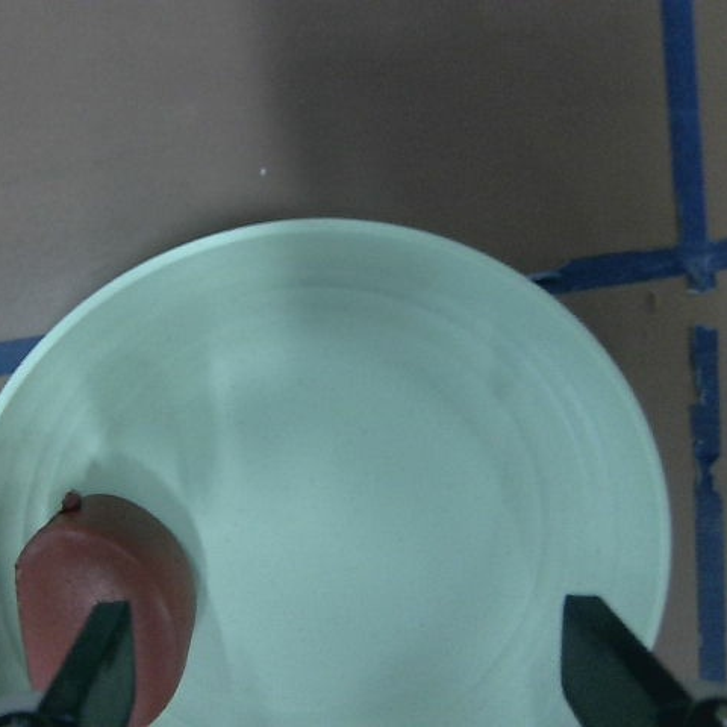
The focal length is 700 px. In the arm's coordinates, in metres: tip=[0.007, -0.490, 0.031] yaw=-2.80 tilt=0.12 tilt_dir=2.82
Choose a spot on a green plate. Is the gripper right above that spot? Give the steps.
Green plate: at (393, 453)
Spot straight below the gripper: (313, 527)
Gap right in the image ≈ 0.024 m
Gap up in the image ≈ 0.021 m
Image right, in the arm's axes = (cos(yaw), sin(yaw)) = (cos(-2.80), sin(-2.80)) = (-0.942, -0.335)
Image up, in the arm's axes = (-sin(yaw), cos(yaw)) = (0.335, -0.942)
Move = gap right × image right + gap up × image up = 0.024 × (-0.942, -0.335) + 0.021 × (0.335, -0.942) = (-0.016, -0.028) m
Goal = tip + move = (0.007, -0.490) + (-0.016, -0.028) = (-0.009, -0.518) m
Distance to move = √((-0.016)² + (-0.028)²) = 0.032 m
Lined up (within 0.02 m)? 0.032 ≥ 0.02, so no
